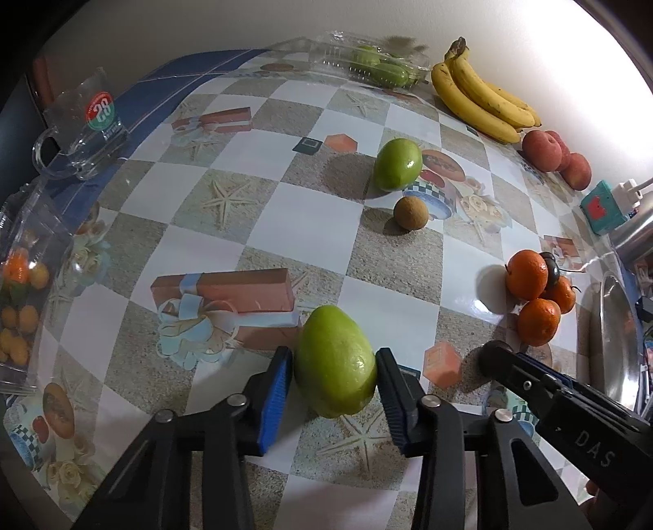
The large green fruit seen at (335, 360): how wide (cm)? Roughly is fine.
4 cm

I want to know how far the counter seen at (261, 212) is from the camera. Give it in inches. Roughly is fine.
6 in

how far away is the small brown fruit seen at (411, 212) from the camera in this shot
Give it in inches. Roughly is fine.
6 in

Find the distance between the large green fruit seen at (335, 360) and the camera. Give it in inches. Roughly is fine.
4 in

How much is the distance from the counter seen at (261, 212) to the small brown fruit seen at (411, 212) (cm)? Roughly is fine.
10 cm

